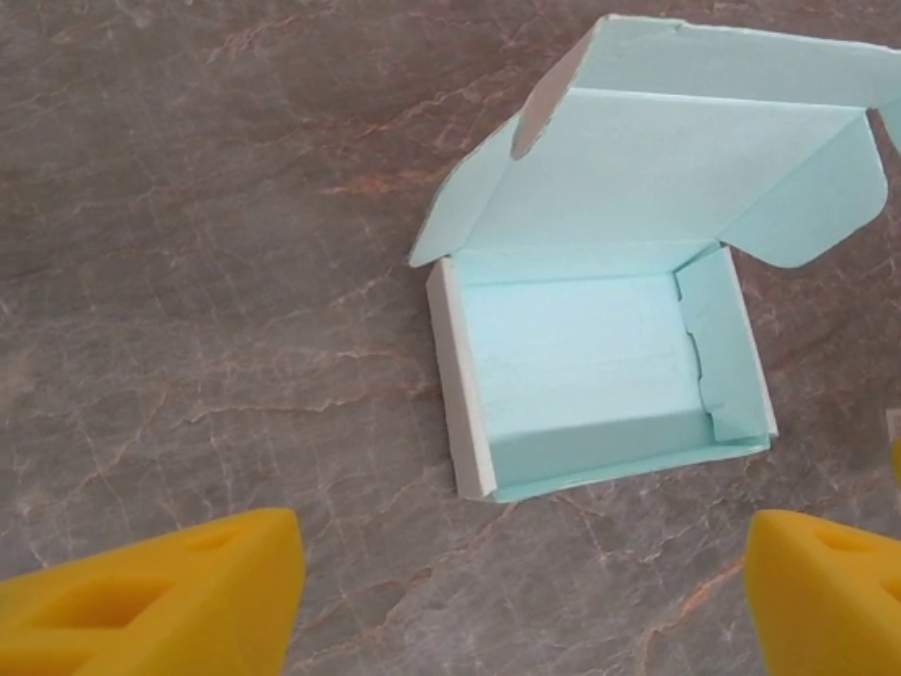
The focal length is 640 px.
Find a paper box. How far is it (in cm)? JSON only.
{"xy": [596, 350], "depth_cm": 33.4}
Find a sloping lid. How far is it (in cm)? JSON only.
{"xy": [673, 133], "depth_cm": 22.5}
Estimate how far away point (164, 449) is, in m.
0.25
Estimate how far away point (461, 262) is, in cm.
29.2
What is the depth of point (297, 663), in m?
0.25
